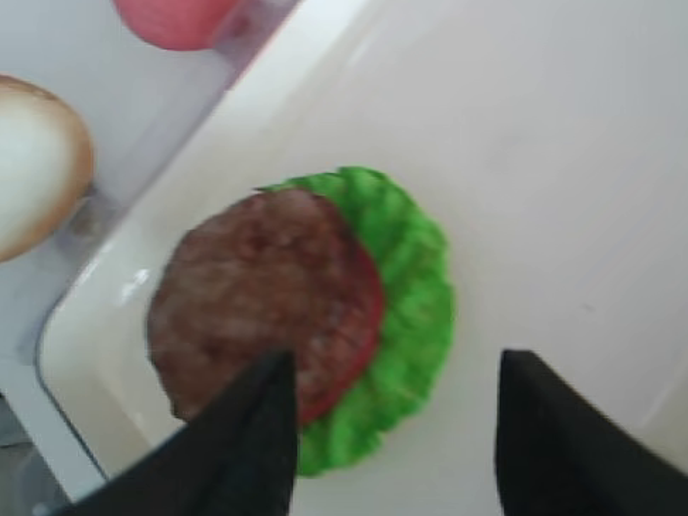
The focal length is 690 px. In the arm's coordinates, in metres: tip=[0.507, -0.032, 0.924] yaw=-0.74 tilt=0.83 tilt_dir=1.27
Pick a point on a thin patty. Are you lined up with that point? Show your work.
Thin patty: pixel (275, 274)
Where the gripper would land, going straight down: (556, 450)
Offset right in the image ≈ -0.084 m
Offset up in the image ≈ 0.058 m
Image right, in the arm's axes = (cos(yaw), sin(yaw)) = (cos(-0.74), sin(-0.74)) = (0.738, -0.674)
Image up, in the arm's axes = (-sin(yaw), cos(yaw)) = (0.674, 0.738)
Move = offset right · image right + offset up · image up = -0.084 · (0.738, -0.674) + 0.058 · (0.674, 0.738) = (-0.023, 0.099) m
Goal = tip + move = (0.507, -0.032) + (-0.023, 0.099) = (0.484, 0.067) m
Length of the move = √((-0.023)² + 0.099²) = 0.102 m
Lined up (within 0.02 m)? 0.102 ≥ 0.02, so no
